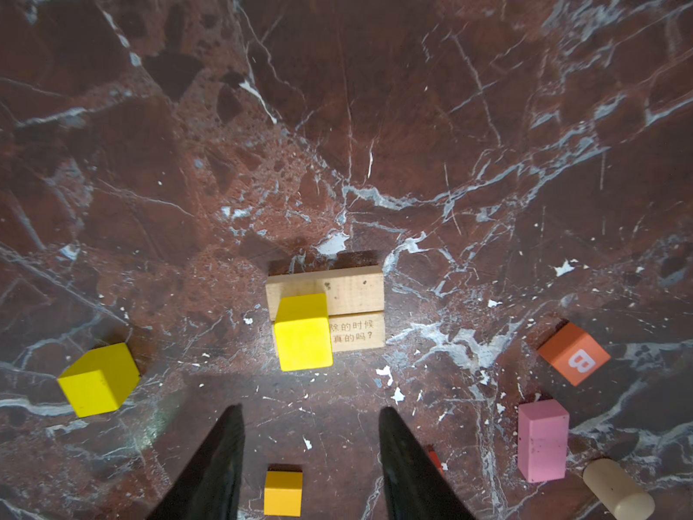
Input: If every pixel's y were replaced by height minus y, which side would the orange cube at <571, 351> land on, left or right?
Output: Right.
Input: Would shifting the orange cube at <571, 351> to the left, in the camera's view, reduce its clearance from the yellow cube at <98, 381>?
Output: Yes.
Input: Which sideways direction, left or right, would not bring the gripper nearer to the yellow cube at <98, 381> as the camera sees it?
Output: Right.
